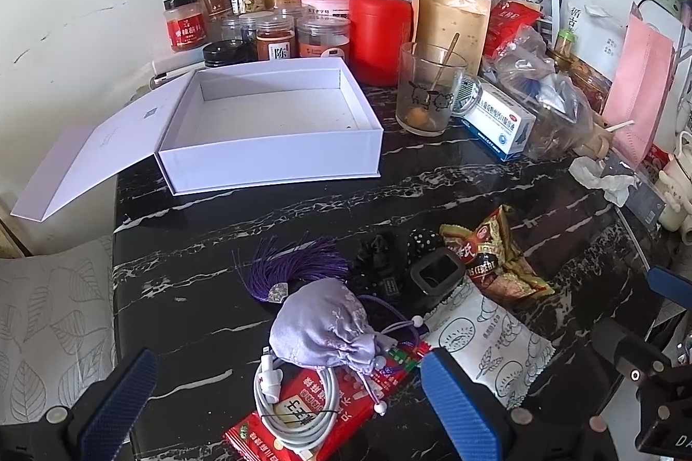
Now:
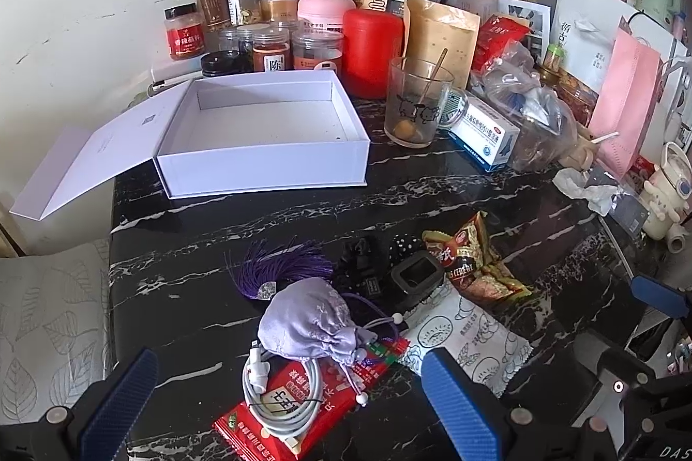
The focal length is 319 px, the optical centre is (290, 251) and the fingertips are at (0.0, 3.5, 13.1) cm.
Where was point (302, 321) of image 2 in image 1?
[317, 328]
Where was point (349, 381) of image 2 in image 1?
[366, 389]
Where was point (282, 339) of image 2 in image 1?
[295, 347]
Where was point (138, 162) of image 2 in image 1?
[140, 158]
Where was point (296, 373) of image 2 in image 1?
[311, 381]
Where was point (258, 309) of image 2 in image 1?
[270, 311]
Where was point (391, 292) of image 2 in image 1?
[409, 291]
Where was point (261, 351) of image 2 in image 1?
[273, 358]
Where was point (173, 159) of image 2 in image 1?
[176, 154]
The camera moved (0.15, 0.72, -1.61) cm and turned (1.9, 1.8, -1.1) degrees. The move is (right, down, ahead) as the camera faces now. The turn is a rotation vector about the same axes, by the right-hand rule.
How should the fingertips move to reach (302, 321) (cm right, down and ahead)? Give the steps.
Match in image 1: (317, 328)
Lens distortion: small
Corrected for the turn = (317, 328) rotated by (-1.9, -1.8, 1.1) degrees = (306, 340)
Parallax in y = 340 - 321 = 19 px
Pixels from centre = 340 - 251 = 89 px
Depth = (focal length × move down - pixels from centre × move ahead) / parallax = (319 × 0.72 - 89 × (-1.61)) / 19 = (229.68 - (-143.29)) / 19 = 372.97 / 19 = 19.6 cm
Right of the camera = (x - centre x) × depth / focal length = (302 - 290) × 19.6 / 319 = 0.7 cm
Down from the camera = (y - centre y) × depth / focal length = (321 - 251) × 19.6 / 319 = 4.3 cm
From the fingertips = (right, down, depth) - fingertips = (0.7, 4.3, 19.6) - (0.0, 3.5, 13.1) = (0.7, 0.8, 6.5) cm
Would closing now pinch that exact spot? no
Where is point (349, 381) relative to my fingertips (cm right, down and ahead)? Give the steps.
Match in image 1: (366, 389)
Lens distortion: too large to triangulate
Estimated depth ≈ 19.1 cm
Right of the camera ≈ 3.8 cm
Down from the camera ≈ 8.4 cm
From the fingertips = (right, down, depth) - fingertips = (3.8, 8.4, 19.1) - (0.0, 3.5, 13.1) = (3.8, 4.9, 6.0) cm
Would closing now pinch that exact spot? no
